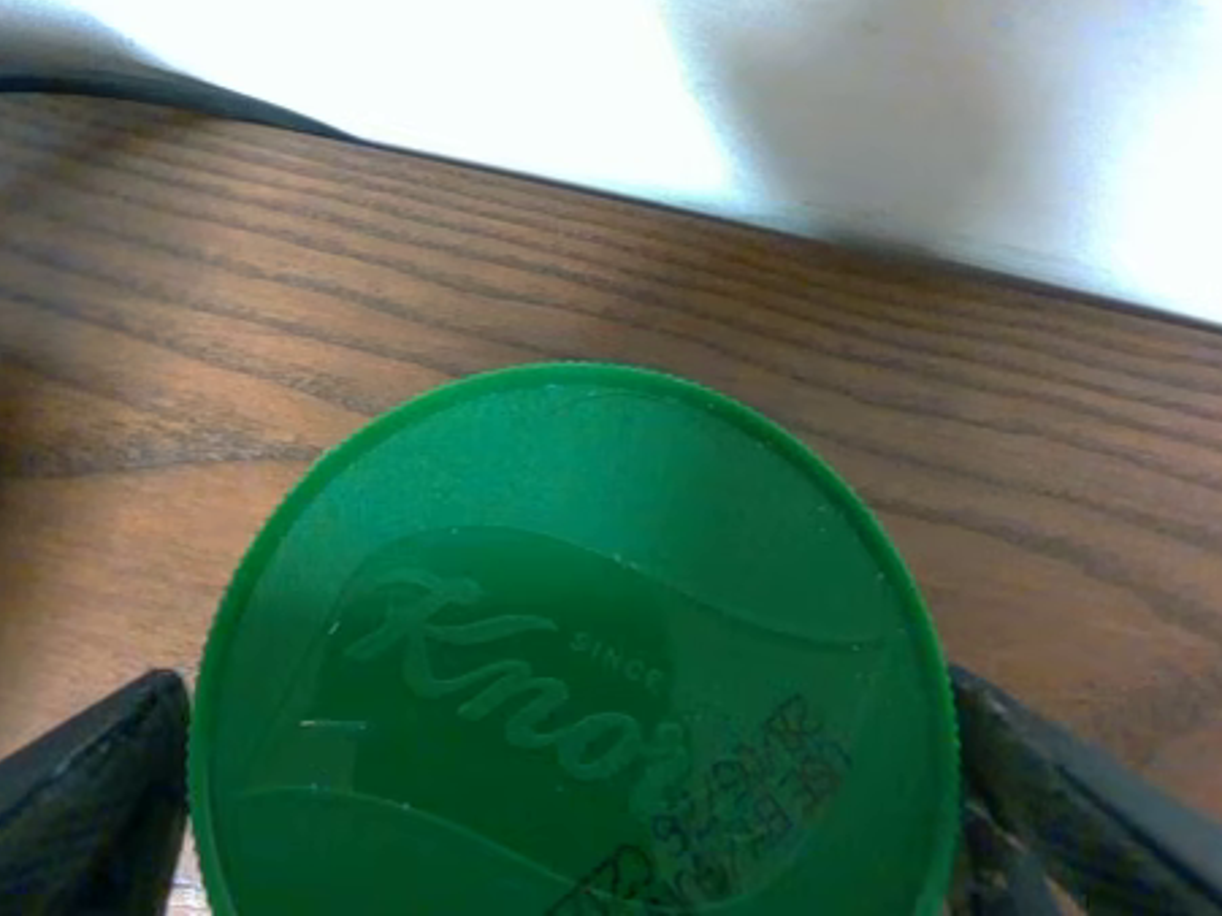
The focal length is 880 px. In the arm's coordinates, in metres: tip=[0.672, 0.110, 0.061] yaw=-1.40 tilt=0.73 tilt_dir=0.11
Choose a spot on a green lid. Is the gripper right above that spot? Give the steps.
Green lid: at (575, 616)
Where the gripper would land: (537, 747)
Gap right in the image ≈ 0.003 m
Gap up in the image ≈ 0.012 m
Image right, in the arm's axes = (cos(yaw), sin(yaw)) = (cos(-1.40), sin(-1.40)) = (0.170, -0.985)
Image up, in the arm's axes = (-sin(yaw), cos(yaw)) = (0.985, 0.170)
Move = gap right × image right + gap up × image up = 0.003 × (0.170, -0.985) + 0.012 × (0.985, 0.170) = (0.012, -0.001) m
Target = tip + move = (0.672, 0.110) + (0.012, -0.001) = (0.684, 0.109) m
Distance to move = √(0.012² + (-0.001)²) = 0.012 m
Lined up (within 0.02 m)? 0.012 < 0.02, so yes
